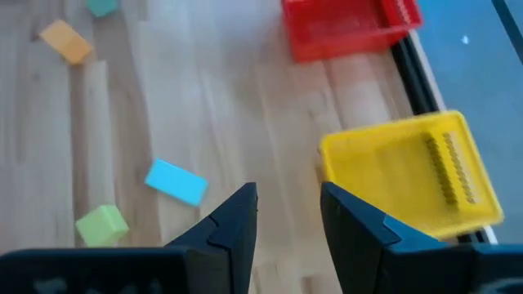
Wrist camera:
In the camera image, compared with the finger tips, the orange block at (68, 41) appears higher.
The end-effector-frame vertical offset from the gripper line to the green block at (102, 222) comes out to 10.0 centimeters down.
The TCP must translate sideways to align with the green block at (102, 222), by 16.8 centimeters to the left.
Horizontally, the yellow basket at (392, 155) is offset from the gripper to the right.
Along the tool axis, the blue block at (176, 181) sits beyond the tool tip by 15.4 centimeters.
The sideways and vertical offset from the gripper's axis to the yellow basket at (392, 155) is 13.8 centimeters to the right and 6.3 centimeters down.
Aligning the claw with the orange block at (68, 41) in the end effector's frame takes 23.6 centimeters to the left and 6.5 centimeters up.
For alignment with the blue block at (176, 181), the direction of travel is left.
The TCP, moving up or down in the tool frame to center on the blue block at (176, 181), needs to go 7.6 centimeters down.
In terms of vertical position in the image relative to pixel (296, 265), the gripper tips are further up.
